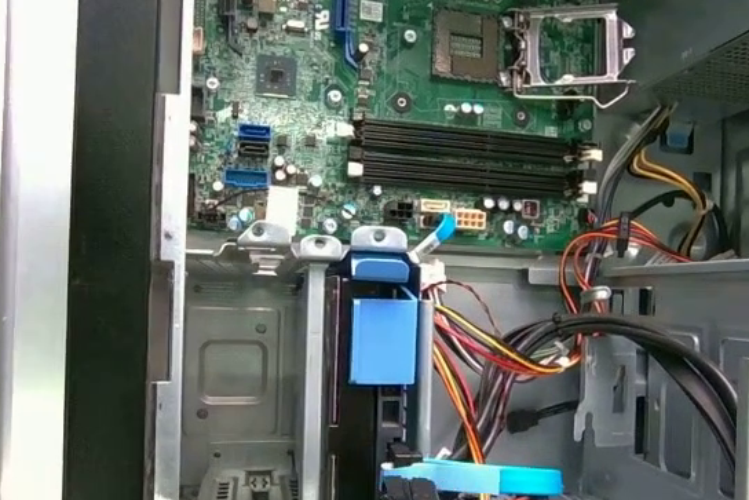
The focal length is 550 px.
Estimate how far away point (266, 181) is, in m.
0.290
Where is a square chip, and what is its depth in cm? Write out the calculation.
Location: (466, 36)
Endpoints: (464, 79), (467, 14)
Size in pixels = sqrt((467 - 464)^2 + (79 - 14)^2) = 65 px
Actual size: about 3.9 cm
Distance = focal length * actual size / size in pixels = 550 * 3.9 / 65 = 33.0 cm
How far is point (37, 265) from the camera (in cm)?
28.8
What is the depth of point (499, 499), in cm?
17.9
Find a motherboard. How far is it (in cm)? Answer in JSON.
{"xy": [353, 105], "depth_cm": 30.7}
